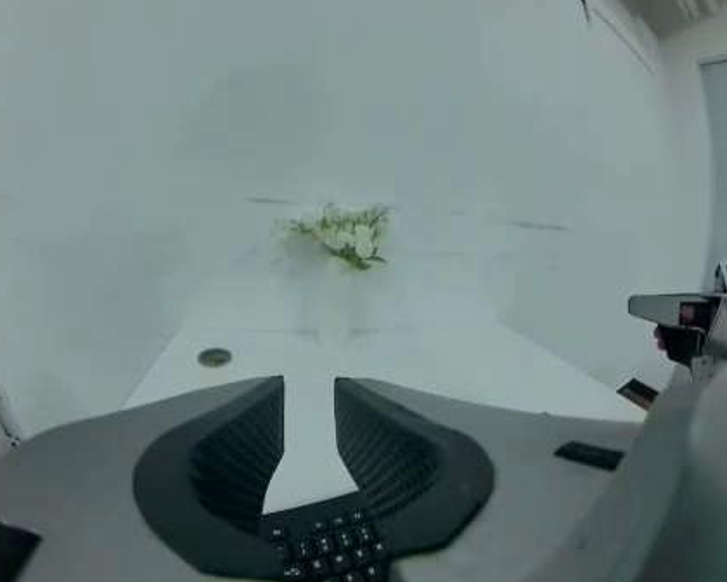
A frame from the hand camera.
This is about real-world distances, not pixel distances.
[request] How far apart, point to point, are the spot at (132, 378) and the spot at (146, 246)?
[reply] ~14.5 inches
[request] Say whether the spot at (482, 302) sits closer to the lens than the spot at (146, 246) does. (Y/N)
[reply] N
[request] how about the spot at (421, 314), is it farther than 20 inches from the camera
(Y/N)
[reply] Y
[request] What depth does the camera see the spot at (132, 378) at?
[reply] ~20.6 inches
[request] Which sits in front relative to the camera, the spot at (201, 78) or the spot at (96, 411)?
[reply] the spot at (201, 78)
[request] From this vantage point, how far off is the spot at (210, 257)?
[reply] ~19.7 inches
